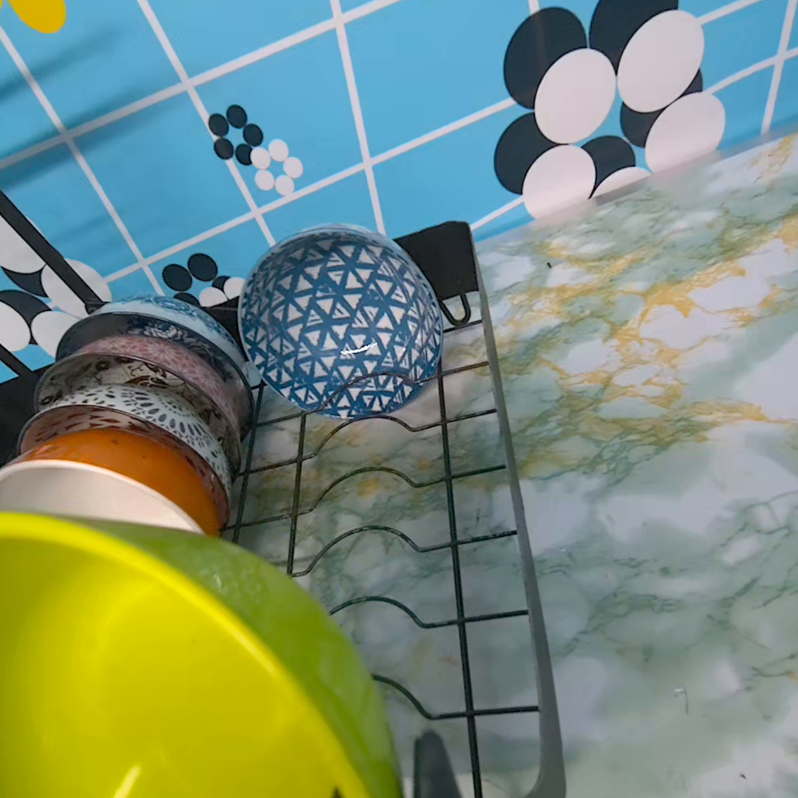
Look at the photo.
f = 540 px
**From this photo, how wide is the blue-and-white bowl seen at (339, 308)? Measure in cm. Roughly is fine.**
11 cm

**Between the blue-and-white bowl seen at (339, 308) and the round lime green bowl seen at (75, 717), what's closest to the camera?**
the round lime green bowl

